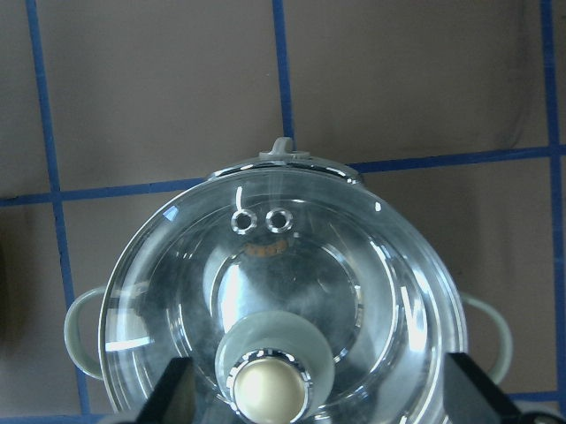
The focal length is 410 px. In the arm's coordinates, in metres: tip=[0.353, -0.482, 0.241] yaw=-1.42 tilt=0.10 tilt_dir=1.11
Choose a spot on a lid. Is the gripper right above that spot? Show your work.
Lid: at (266, 253)
Spot straight below the gripper: (317, 261)
Gap right in the image ≈ -0.035 m
Gap up in the image ≈ 0.024 m
Image right, in the arm's axes = (cos(yaw), sin(yaw)) = (cos(-1.42), sin(-1.42)) = (0.150, -0.989)
Image up, in the arm's axes = (-sin(yaw), cos(yaw)) = (0.989, 0.150)
Move = gap right × image right + gap up × image up = -0.035 × (0.150, -0.989) + 0.024 × (0.989, 0.150) = (0.018, 0.038) m
Goal = tip + move = (0.353, -0.482) + (0.018, 0.038) = (0.371, -0.444) m
Distance to move = √(0.018² + 0.038²) = 0.042 m
Lined up (within 0.02 m)? 0.042 ≥ 0.02, so no
